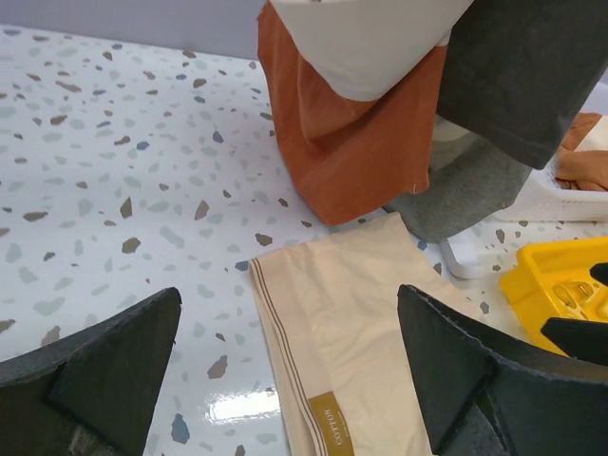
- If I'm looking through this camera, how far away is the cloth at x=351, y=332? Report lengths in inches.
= 14.3
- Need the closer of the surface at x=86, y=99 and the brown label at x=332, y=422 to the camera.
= brown label at x=332, y=422
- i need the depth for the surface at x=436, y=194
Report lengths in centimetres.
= 43.1
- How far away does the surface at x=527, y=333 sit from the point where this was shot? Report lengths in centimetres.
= 41.9
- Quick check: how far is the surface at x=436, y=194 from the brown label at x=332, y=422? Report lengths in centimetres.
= 26.9
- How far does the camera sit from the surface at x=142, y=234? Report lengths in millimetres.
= 364
